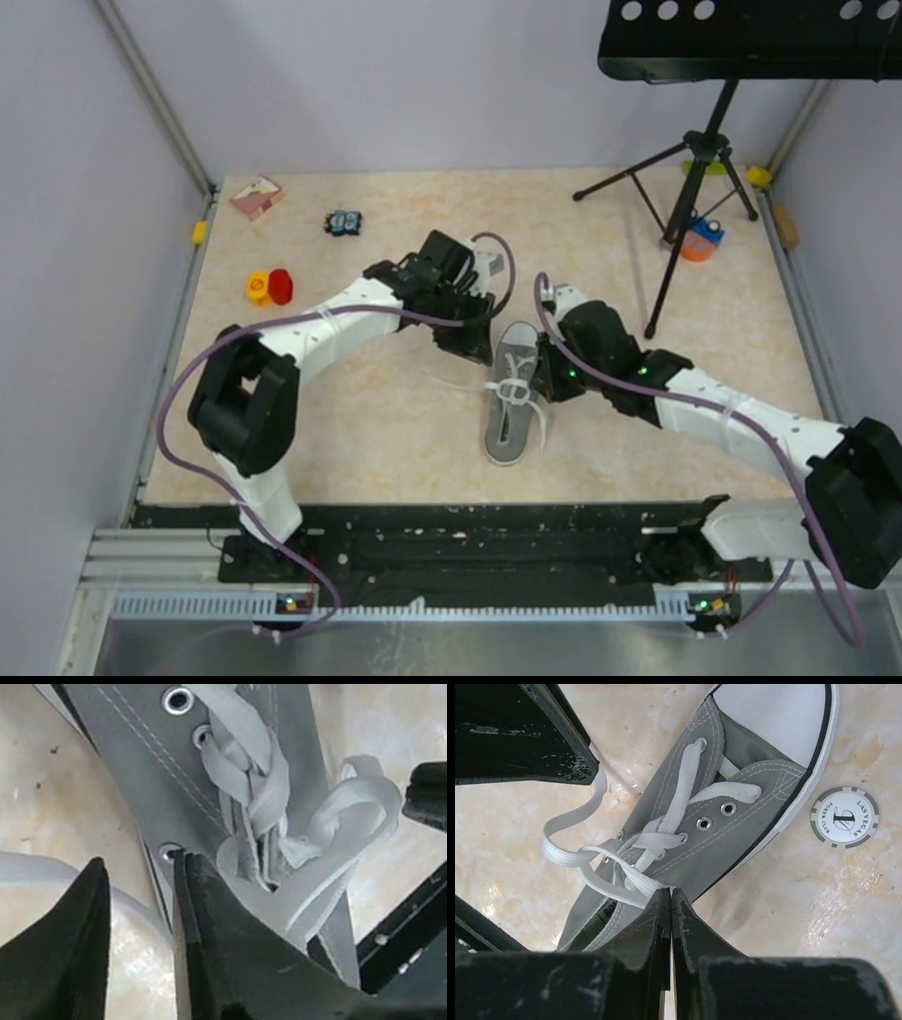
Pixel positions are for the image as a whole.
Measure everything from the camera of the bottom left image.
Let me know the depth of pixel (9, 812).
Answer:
0.220 metres
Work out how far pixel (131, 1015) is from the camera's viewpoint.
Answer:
0.294 metres
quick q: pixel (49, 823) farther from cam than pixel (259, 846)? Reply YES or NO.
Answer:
YES
